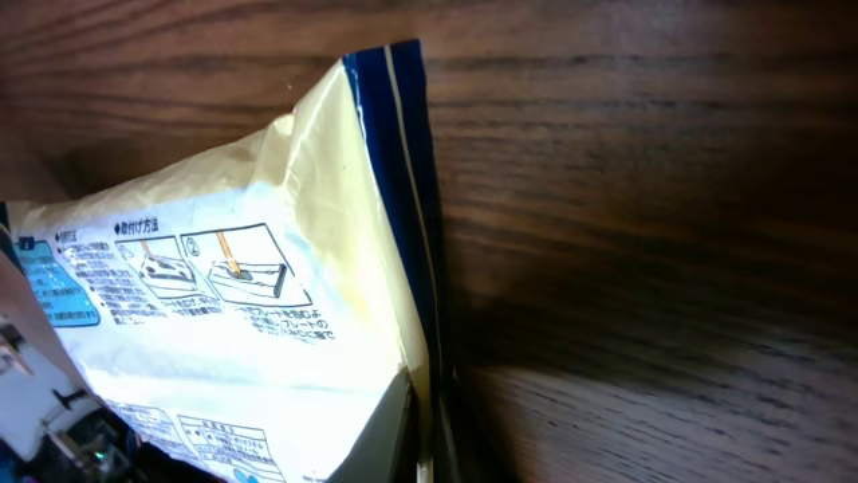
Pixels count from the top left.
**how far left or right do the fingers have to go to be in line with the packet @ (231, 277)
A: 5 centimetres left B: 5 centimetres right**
A

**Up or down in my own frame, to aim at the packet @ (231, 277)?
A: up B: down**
A

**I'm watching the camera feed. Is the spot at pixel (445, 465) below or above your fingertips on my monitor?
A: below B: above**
A

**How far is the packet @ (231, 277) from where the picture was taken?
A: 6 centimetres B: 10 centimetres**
B

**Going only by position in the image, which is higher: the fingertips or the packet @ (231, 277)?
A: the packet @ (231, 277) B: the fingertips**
A

